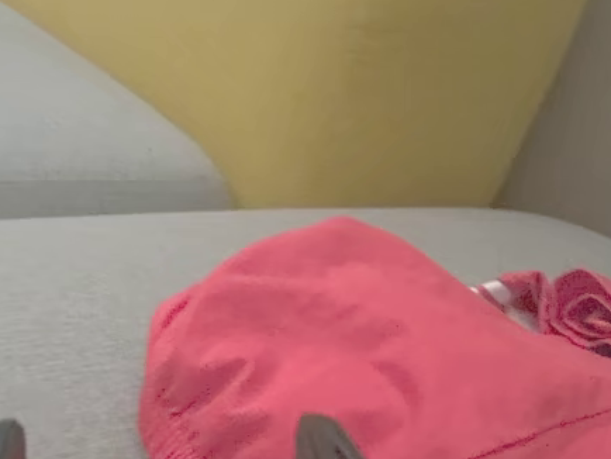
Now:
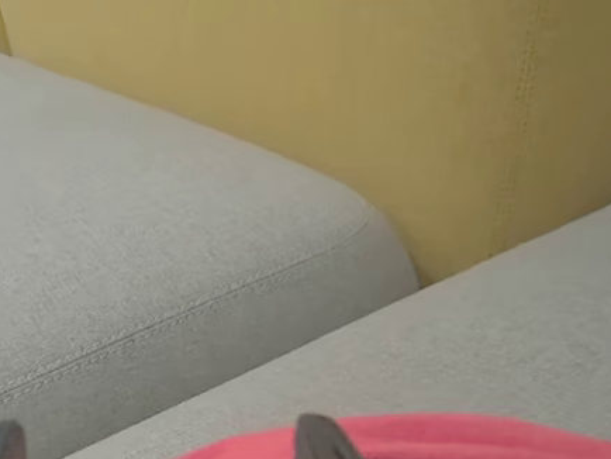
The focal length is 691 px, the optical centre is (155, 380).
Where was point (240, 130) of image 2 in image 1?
[142, 94]
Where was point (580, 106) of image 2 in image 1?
[375, 134]
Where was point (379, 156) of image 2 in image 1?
[233, 136]
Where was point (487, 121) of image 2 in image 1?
[309, 125]
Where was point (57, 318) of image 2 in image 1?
out of view
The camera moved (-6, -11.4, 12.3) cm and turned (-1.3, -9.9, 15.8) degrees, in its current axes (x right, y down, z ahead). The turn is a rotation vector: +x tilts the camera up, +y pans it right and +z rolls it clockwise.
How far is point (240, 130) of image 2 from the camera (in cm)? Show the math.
Same point in image 1: (142, 94)
Lens distortion: small
With the camera's turn undone = (142, 94) rotated by (1.3, 9.9, -15.8) degrees = (180, 73)
Disparity in x = 180 - 240 = -60 px
Pixels from centre = 180 - 155 = 25 px
Depth = (focal length · move right - pixels from centre · move ahead) / disparity = (691 · (-6) - 25 · 12.3) / (-60) = (-4146 - 307.5) / (-60) = -4453.5 / (-60) = 74.2 cm
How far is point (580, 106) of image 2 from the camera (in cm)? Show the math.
Same point in image 1: (375, 134)
Lens distortion: too large to triangulate
Depth by eye ≈ 48.2 cm
